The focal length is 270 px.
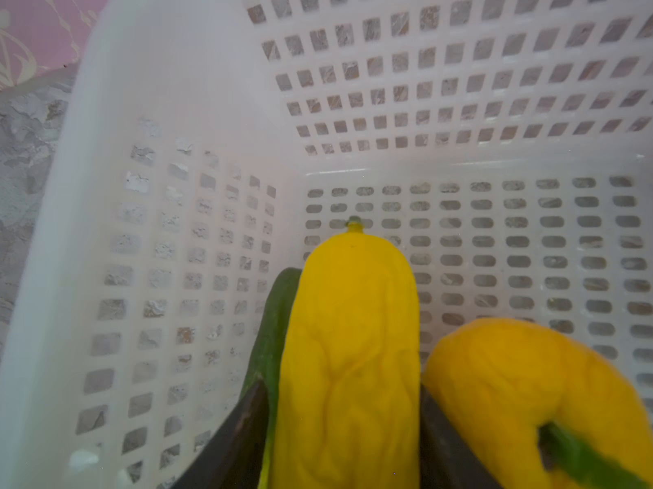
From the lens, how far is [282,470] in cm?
7.3

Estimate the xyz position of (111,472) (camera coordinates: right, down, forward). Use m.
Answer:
(-0.072, 0.071, 0.096)

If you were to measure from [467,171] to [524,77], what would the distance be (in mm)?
48

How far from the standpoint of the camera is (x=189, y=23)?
0.316ft

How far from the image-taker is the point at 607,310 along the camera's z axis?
0.126 metres

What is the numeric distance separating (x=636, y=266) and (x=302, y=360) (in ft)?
0.527

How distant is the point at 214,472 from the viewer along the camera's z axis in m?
0.061

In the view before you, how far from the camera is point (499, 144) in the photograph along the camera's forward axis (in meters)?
0.138

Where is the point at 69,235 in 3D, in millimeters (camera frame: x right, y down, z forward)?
(-79, -3, 87)

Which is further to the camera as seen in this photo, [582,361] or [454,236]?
[454,236]

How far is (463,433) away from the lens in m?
0.081

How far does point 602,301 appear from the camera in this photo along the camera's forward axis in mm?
126

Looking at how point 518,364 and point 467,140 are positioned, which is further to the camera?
point 467,140

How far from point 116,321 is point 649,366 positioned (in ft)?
0.713

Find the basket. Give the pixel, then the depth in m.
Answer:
[194, 106], 0.111 m

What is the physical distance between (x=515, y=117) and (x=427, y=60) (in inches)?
2.04

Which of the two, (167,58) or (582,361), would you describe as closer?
(582,361)

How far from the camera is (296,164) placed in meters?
0.171

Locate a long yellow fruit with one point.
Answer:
[347, 338]
